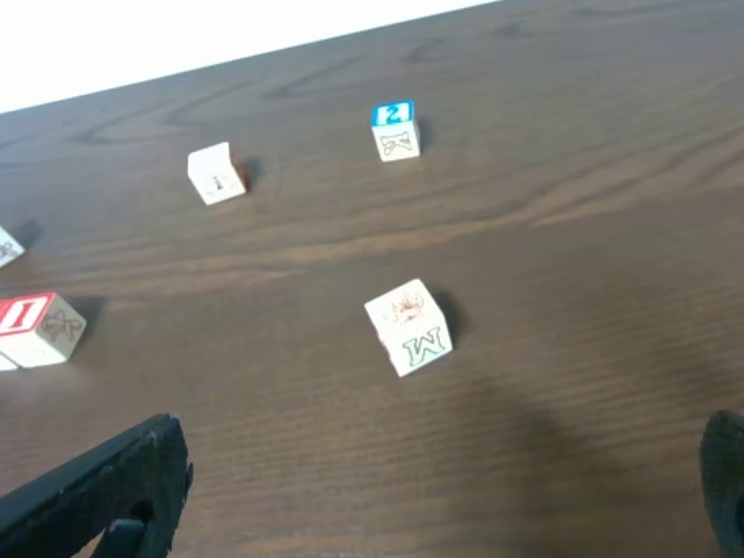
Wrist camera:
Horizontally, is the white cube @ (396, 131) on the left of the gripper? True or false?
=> true
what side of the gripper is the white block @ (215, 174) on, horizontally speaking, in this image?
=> left
